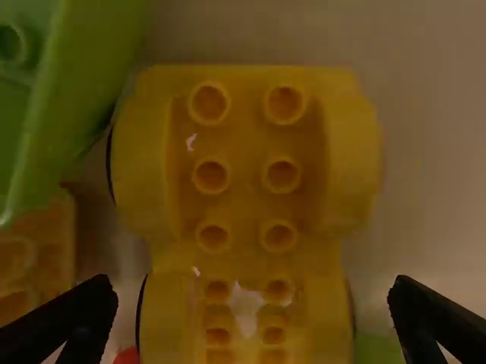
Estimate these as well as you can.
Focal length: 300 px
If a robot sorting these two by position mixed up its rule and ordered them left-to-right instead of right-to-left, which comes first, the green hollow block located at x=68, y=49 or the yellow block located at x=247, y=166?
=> the green hollow block
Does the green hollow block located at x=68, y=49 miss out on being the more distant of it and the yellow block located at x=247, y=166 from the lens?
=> yes
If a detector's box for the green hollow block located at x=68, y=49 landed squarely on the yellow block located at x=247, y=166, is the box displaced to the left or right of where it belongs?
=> right
